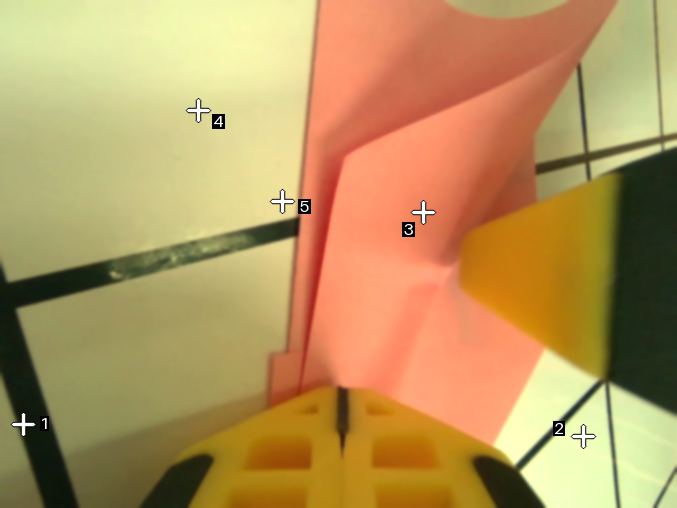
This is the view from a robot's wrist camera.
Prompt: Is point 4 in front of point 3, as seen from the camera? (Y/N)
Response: Y

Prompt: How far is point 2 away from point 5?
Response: ~17.1 centimetres

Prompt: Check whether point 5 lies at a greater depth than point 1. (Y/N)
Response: Y

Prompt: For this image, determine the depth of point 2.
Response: ~17.6 centimetres

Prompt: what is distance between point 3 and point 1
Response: ~9.2 centimetres

